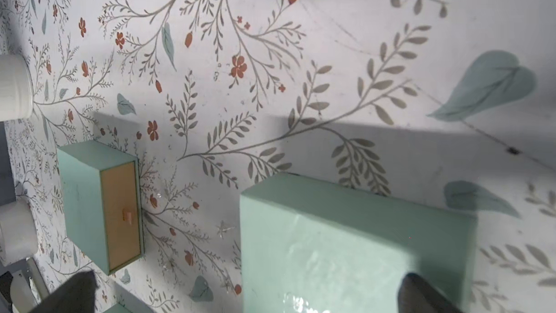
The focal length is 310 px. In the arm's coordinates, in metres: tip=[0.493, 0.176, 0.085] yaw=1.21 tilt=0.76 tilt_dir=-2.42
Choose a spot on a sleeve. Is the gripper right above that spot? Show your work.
Sleeve: pixel (345, 275)
Spot straight below the gripper: (312, 240)
Error right in the picture ≈ 0.015 m
Error up in the picture ≈ -0.008 m
Picture right, in the arm's axes = (cos(yaw), sin(yaw)) = (cos(1.21), sin(1.21)) = (0.353, 0.936)
Picture up, in the arm's axes = (-sin(yaw), cos(yaw)) = (-0.936, 0.353)
Move = error right × picture right + error up × picture up = 0.015 × (0.353, 0.936) + (-0.008) × (-0.936, 0.353) = (0.013, 0.011) m
New position = tip + move = (0.493, 0.176) + (0.013, 0.011) = (0.506, 0.187) m
Distance to move = √(0.013² + 0.011²) = 0.017 m
Lined up (within 0.02 m)? 0.017 < 0.02, so yes
